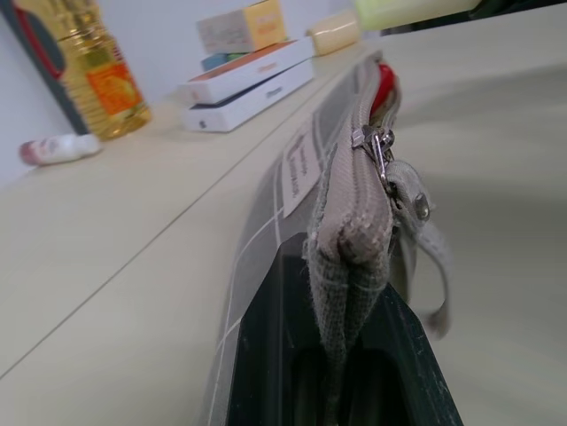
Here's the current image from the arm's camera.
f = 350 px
Q: What is the depth value of the spot at pixel (217, 96)?
A: 13.7 cm
B: 42.1 cm
C: 24.0 cm
A: B: 42.1 cm
Q: Please verify whether the lens is less than 100 cm from the spot at pixel (35, 176).
A: No
B: Yes
A: B: Yes
Q: What distance is the spot at pixel (333, 196) from the camera at?
A: 1.0 cm
B: 6.8 cm
C: 3.6 cm
D: 1.9 cm
A: B: 6.8 cm
Q: Let me know how far beyond the spot at pixel (254, 107) the spot at pixel (343, 29) sits along the viewing direction.
A: 8.5 cm
B: 5.6 cm
C: 13.0 cm
D: 19.8 cm
A: D: 19.8 cm
Q: Could you estimate how far the spot at pixel (307, 163) is from the camera?
A: 55.7 cm
B: 29.0 cm
C: 7.8 cm
D: 15.1 cm
A: D: 15.1 cm
Q: Find the depth of the spot at pixel (61, 113).
A: 59.6 cm
B: 91.2 cm
C: 213.9 cm
D: 139.7 cm
A: A: 59.6 cm
